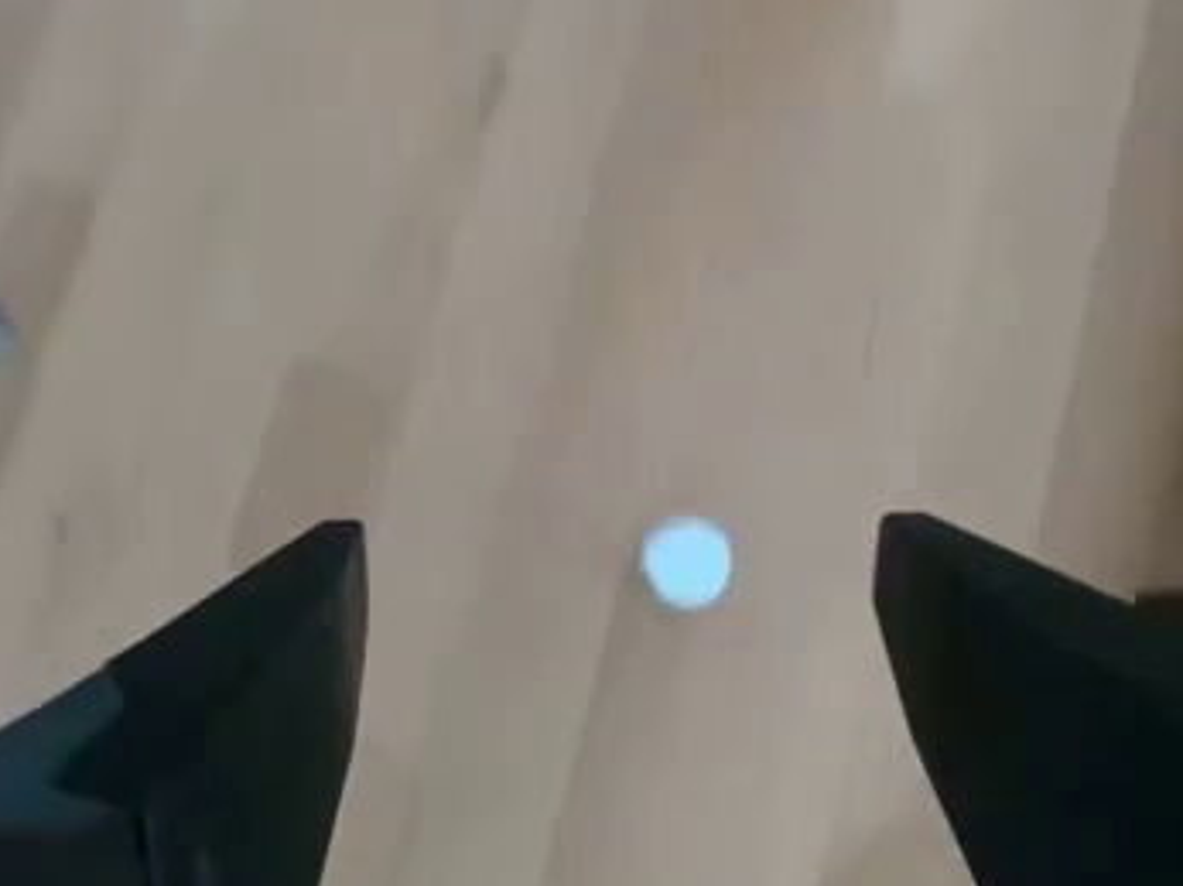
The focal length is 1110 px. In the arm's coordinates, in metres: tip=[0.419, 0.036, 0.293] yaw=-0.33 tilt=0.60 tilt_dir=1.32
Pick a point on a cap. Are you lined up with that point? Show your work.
Cap: at (688, 566)
Spot straight below the gripper: (607, 629)
Offset right in the picture ~ 0.024 m
Offset up in the picture ~ 0.017 m
Picture right, in the arm's axes = (cos(yaw), sin(yaw)) = (cos(-0.33), sin(-0.33)) = (0.946, -0.324)
Picture up, in the arm's axes = (-sin(yaw), cos(yaw)) = (0.324, 0.946)
Move = offset right * picture right + offset up * picture up = 0.024 * (0.946, -0.324) + 0.017 * (0.324, 0.946) = (0.028, 0.008) m
New position = tip + move = (0.419, 0.036) + (0.028, 0.008) = (0.447, 0.044) m
Length of the move = sqrt(0.028**2 + 0.008**2) = 0.029 m
Lined up (within 0.02 m)? 0.029 >= 0.02, so no
